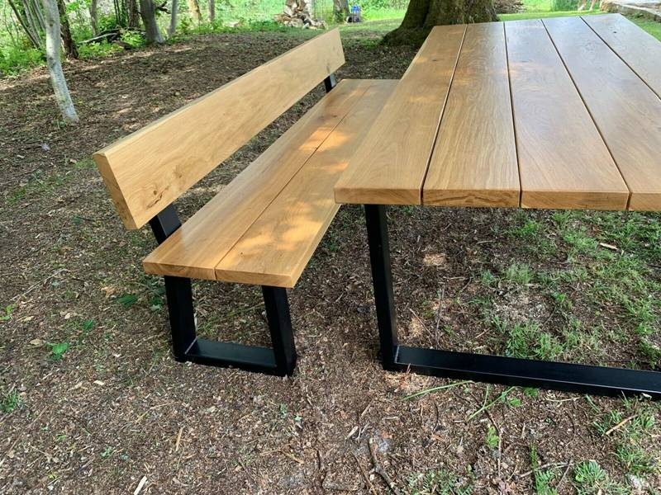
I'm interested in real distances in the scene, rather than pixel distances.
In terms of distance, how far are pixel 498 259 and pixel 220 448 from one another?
165cm

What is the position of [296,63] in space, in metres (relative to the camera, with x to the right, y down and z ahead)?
(-0.19, -1.01, 2.79)

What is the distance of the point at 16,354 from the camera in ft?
7.18

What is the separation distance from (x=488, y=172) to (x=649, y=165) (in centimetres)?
41

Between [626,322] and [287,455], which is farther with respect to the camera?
[626,322]

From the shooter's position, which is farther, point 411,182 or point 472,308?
point 472,308

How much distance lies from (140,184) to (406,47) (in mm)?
4837

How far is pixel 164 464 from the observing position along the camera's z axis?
1.71 meters

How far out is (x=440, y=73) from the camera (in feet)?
7.82

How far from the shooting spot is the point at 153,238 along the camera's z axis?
2.96 m

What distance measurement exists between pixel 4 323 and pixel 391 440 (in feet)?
6.11

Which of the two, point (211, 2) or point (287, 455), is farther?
point (211, 2)

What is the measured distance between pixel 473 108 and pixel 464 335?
3.09 feet

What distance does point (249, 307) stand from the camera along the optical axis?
7.96ft

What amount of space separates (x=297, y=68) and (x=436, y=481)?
7.13ft

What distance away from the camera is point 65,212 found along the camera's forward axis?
3.21 metres

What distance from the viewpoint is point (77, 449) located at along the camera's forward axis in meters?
1.79

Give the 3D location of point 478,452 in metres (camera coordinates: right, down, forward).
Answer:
(0.49, 0.68, 1.67)

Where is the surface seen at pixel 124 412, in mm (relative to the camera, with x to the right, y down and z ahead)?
(-776, 624, 1910)

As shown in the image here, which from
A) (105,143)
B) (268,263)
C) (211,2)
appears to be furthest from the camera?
(211,2)

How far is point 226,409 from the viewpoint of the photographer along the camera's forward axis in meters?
1.90

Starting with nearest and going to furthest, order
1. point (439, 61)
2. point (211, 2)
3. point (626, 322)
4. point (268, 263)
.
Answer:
1. point (268, 263)
2. point (626, 322)
3. point (439, 61)
4. point (211, 2)

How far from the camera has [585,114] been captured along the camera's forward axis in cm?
171
